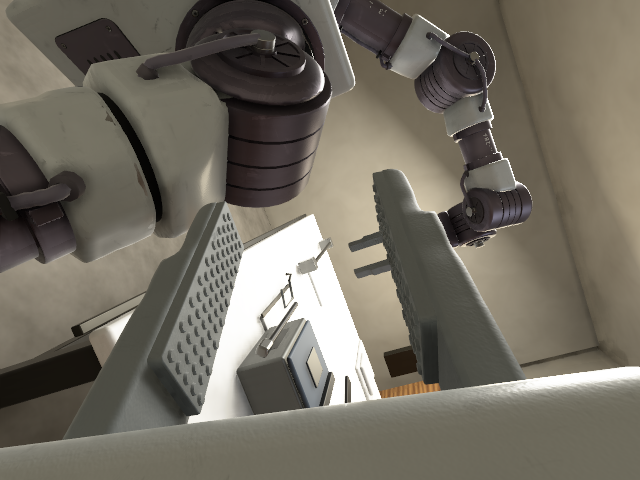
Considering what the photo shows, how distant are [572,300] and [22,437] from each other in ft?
13.313

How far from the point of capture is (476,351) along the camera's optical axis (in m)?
0.062

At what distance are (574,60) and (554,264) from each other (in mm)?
1835

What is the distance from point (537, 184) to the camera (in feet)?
11.046

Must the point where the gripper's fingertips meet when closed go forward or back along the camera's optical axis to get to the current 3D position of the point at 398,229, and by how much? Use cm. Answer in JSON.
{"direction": "back", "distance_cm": 4.8}

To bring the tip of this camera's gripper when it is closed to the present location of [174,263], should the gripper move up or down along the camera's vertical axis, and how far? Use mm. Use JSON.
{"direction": "down", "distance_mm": 22}

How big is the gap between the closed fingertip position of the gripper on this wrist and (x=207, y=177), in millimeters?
94

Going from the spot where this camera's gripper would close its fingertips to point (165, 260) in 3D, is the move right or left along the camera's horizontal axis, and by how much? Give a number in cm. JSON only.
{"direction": "left", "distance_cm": 3.9}

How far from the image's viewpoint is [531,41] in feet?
9.371

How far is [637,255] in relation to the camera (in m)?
2.451

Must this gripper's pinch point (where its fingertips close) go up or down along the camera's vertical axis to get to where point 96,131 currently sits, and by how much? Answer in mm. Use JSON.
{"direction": "up", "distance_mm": 36}

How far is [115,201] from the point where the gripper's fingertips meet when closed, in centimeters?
10.2

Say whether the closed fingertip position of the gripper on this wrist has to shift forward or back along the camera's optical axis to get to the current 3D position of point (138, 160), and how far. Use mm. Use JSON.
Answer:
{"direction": "forward", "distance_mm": 45}

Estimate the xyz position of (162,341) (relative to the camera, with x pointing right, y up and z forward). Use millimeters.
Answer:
(-35, -22, 81)

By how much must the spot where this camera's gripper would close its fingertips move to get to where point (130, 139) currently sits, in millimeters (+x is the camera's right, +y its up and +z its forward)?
(-91, 36, 42)

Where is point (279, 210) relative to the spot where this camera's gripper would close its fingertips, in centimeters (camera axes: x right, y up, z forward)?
(-41.3, 29.0, 366.4)

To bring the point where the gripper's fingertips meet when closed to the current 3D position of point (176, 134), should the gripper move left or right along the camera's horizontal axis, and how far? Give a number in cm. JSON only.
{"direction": "left", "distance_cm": 6.8}

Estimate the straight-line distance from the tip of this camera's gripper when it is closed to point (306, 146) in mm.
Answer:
118

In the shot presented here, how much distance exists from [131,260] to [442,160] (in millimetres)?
2799

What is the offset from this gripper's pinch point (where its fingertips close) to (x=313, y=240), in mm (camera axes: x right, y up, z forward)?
(-34, -19, 2119)
